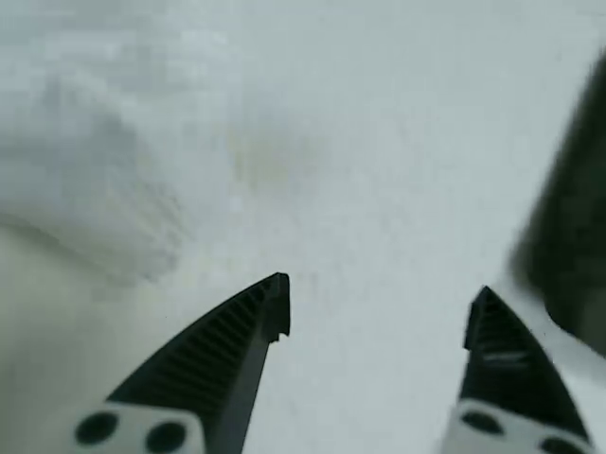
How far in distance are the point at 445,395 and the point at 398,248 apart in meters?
0.078

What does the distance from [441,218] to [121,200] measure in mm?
161

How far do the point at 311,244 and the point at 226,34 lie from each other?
0.117 metres

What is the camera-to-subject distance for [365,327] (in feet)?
0.706

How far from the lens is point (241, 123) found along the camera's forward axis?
0.218 metres

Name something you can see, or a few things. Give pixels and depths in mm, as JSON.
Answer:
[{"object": "green shirt", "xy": [568, 256], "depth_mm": 205}]

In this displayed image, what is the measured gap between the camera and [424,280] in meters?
0.220

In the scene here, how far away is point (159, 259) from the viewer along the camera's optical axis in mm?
208

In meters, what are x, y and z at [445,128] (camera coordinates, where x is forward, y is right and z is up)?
(0.229, 0.071, 0.053)

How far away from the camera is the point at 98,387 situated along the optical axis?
20.1 centimetres

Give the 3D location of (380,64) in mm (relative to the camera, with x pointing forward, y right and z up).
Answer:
(229, 36, 87)

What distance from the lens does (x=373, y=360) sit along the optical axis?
214 millimetres

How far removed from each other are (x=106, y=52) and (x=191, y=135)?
0.059m

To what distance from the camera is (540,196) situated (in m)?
0.229

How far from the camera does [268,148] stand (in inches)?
8.58
